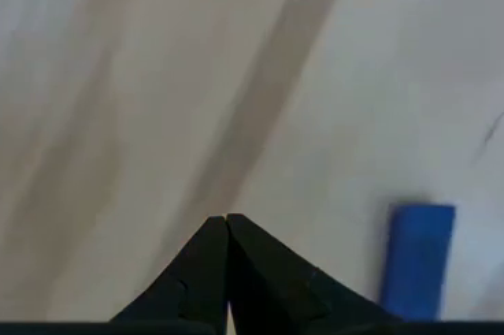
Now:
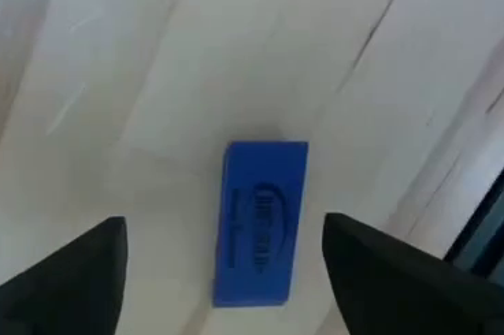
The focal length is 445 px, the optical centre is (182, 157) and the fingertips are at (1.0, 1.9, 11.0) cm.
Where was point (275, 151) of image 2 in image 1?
[432, 214]
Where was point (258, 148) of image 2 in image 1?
[420, 209]
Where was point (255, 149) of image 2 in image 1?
[417, 213]
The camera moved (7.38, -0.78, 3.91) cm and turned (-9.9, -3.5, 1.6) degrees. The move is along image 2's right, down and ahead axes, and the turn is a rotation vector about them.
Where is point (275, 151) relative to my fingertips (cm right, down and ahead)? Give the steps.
Match in image 1: (432, 214)
Lens distortion: small
With the camera's turn undone = (432, 214) rotated by (9.9, 3.5, -1.6) degrees = (468, 130)
Parallax in x = 468 - 275 = 193 px
Pixels from centre = 468 - 182 = 286 px
Depth = (focal length * move right - pixels from centre * move ahead) / parallax = (445 * 7.38 - 286 * 3.91) / 193 = (3284.1 - 1118.26) / 193 = 2165.84 / 193 = 11.2 cm
Right of the camera = (x - centre x) * depth / focal length = (275 - 182) * 11.2 / 445 = 2.3 cm
Down from the camera = (y - centre y) * depth / focal length = (151 - 157) * 11.2 / 445 = -0.2 cm
From the fingertips = (right, down, depth) - fingertips = (2.3, -0.2, 11.2) - (1.0, 1.9, 11.0) = (1.3, -2.1, 0.2) cm
Between the fingers? no
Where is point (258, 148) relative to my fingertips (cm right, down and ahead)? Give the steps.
Match in image 1: (420, 209)
Lens distortion: small
With the camera's turn undone = (420, 209) rotated by (9.9, 3.5, -1.6) degrees = (455, 125)
Parallax in x = 455 - 258 = 197 px
Pixels from centre = 455 - 182 = 273 px
Depth = (focal length * move right - pixels from centre * move ahead) / parallax = (445 * 7.38 - 273 * 3.91) / 197 = (3284.1 - 1067.43) / 197 = 2216.67 / 197 = 11.3 cm
Right of the camera = (x - centre x) * depth / focal length = (258 - 182) * 11.3 / 445 = 1.9 cm
Down from the camera = (y - centre y) * depth / focal length = (148 - 157) * 11.3 / 445 = -0.2 cm
From the fingertips = (right, down, depth) - fingertips = (1.9, -0.2, 11.3) - (1.0, 1.9, 11.0) = (0.9, -2.1, 0.3) cm
Between the fingers? no
